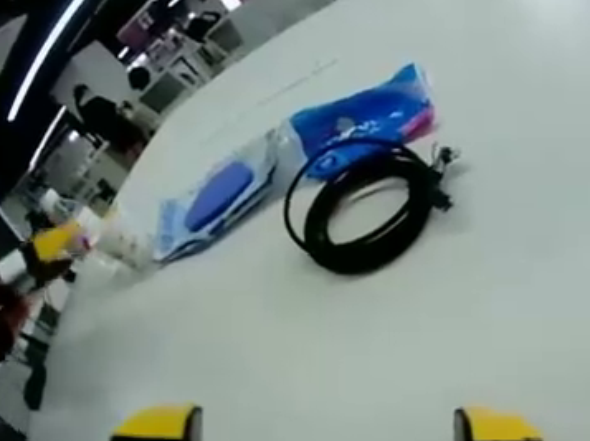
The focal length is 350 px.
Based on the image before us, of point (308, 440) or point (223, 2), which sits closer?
point (308, 440)

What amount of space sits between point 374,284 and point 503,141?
0.459 feet

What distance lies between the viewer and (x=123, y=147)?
337.7cm

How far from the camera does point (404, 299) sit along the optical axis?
0.187 metres

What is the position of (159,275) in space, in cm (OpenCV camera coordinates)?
(-17.0, 6.4, 40.6)

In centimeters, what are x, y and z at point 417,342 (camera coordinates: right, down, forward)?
(6.4, 6.3, 16.5)

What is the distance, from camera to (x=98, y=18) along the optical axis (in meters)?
4.272

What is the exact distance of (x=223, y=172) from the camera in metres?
0.420

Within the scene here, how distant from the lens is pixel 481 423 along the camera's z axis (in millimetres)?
79

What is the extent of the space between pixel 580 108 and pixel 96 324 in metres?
0.640

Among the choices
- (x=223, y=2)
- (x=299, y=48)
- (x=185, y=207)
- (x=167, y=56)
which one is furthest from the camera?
(x=167, y=56)

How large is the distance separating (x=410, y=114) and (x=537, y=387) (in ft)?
0.779

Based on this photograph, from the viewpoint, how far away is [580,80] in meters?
0.196

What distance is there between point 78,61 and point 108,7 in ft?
3.363

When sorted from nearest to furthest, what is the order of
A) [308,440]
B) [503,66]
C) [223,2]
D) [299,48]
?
[308,440]
[503,66]
[299,48]
[223,2]

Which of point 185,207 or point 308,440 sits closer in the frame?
point 308,440

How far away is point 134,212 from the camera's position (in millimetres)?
679

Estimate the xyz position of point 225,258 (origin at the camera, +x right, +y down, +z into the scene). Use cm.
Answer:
(-6.7, 3.6, 32.9)

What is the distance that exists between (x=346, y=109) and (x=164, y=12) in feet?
12.182

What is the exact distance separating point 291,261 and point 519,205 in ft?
0.556

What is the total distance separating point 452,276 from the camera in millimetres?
176

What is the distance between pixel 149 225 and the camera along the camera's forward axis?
1.803 feet

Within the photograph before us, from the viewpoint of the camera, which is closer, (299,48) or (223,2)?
(299,48)
